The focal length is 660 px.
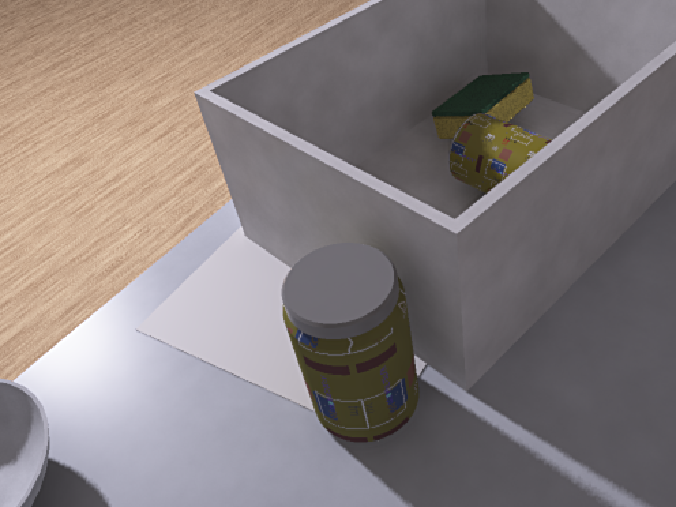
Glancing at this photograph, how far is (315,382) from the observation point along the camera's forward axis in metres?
0.46

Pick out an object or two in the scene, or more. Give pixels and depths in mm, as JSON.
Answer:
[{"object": "jar", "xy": [352, 340], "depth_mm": 423}, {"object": "sponge", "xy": [484, 100], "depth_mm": 719}]

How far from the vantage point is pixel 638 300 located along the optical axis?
0.56 m

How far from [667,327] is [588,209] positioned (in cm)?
12.0

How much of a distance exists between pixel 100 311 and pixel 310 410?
250 millimetres

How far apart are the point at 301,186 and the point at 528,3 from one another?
396 mm

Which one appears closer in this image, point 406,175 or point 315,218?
point 315,218

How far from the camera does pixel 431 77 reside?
780mm

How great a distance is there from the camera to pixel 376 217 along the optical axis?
0.47 meters

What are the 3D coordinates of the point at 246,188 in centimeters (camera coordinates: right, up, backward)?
(-8.5, 6.0, -62.9)

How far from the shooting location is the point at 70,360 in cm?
62.2

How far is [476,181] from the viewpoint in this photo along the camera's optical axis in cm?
65.5

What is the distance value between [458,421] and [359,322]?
148 millimetres

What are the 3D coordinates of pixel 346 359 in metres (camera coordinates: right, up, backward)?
(0.006, -0.068, -0.430)

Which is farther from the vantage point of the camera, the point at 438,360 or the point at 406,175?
the point at 406,175

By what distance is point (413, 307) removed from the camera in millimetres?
507

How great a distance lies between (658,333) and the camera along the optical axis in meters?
0.53
